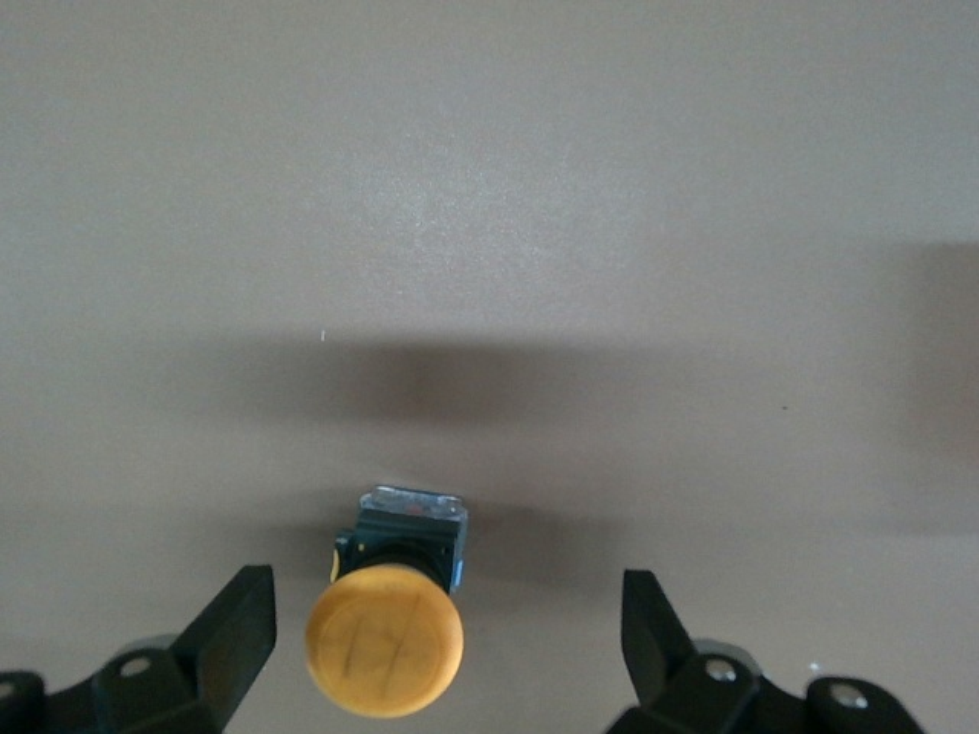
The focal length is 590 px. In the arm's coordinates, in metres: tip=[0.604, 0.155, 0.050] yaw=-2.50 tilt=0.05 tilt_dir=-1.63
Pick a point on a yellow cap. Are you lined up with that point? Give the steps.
Yellow cap: pixel (383, 630)
Going straight down, the gripper lands at: (454, 584)
Gap right in the image: about -0.016 m
Gap up in the image: about -0.001 m
Image right, in the arm's axes = (cos(yaw), sin(yaw)) = (cos(-2.50), sin(-2.50)) = (-0.801, -0.598)
Image up, in the arm's axes = (-sin(yaw), cos(yaw)) = (0.598, -0.801)
Move = gap right * image right + gap up * image up = -0.016 * (-0.801, -0.598) + (-0.001) * (0.598, -0.801) = (0.012, 0.010) m
Target = tip + move = (0.604, 0.155) + (0.012, 0.010) = (0.616, 0.165) m
Distance to move = sqrt(0.012^2 + 0.010^2) = 0.016 m
Lined up (within 0.02 m)? 0.016 < 0.02, so yes
